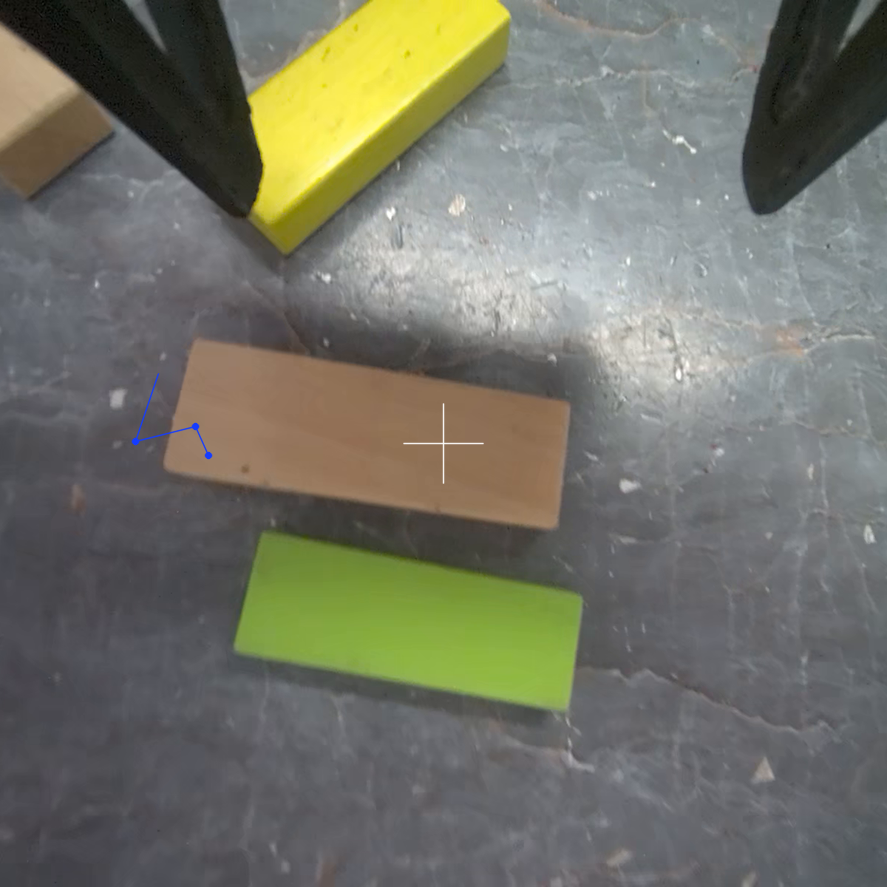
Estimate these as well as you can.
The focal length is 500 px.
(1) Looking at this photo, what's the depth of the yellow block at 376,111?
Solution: about 13.3 cm
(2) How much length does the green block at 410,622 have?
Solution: about 7.7 cm
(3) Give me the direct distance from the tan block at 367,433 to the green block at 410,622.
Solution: about 4.3 cm
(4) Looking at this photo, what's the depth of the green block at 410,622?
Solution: about 11.5 cm
